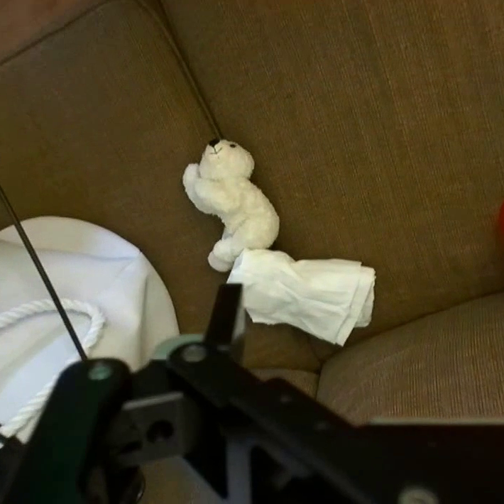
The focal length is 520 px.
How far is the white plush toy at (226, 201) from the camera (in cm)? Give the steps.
Real size ≈ 14.4 cm
Opposite edges: (204, 150), (247, 248)
Size in pixels = √((247 - 204)² + (248 - 150)²) = 107 px
Distance = focal length · real size / size in pixels = 520 · 14.4 / 107 = 70.0 cm
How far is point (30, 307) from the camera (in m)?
0.623
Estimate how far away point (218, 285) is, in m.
0.807
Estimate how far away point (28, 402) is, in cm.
54.9
